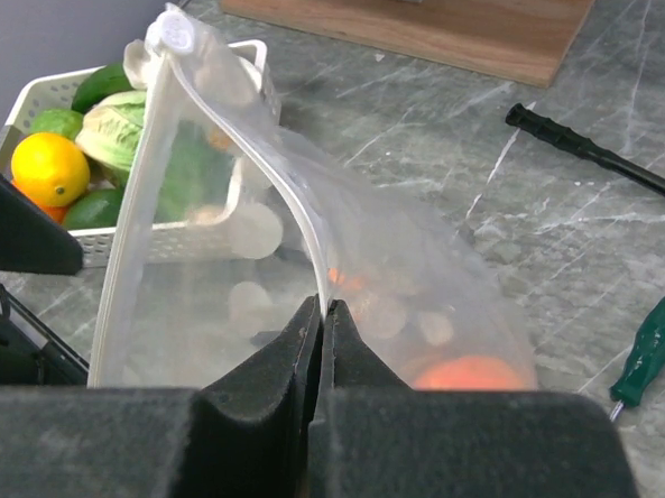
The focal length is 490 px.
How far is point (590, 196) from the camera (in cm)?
40.7
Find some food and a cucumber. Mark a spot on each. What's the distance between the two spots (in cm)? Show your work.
Food: at (49, 163), depth ≈ 43.7 cm
Cucumber: at (109, 82), depth ≈ 49.4 cm
Gap in the image plane ≈ 9.6 cm
Depth gap = 49.4 - 43.7 = 5.7 cm
Straight-line distance = √(gap in the image plane² + depth gap²) = √(9.6² + 5.7²) = 11.2 cm
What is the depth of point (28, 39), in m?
0.600
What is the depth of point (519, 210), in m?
0.417
